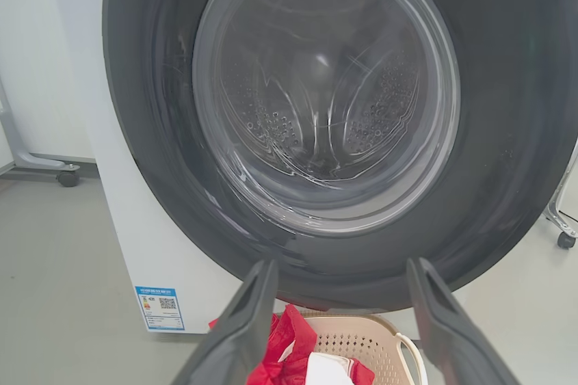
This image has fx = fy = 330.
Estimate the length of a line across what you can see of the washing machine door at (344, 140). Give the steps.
True span ≈ 45.3 cm
Edges: (125, 140), (574, 140)
Apparent span = 574 − 125 = 449 px
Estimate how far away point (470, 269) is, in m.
0.347
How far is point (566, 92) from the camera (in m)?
0.252
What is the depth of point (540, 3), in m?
0.239
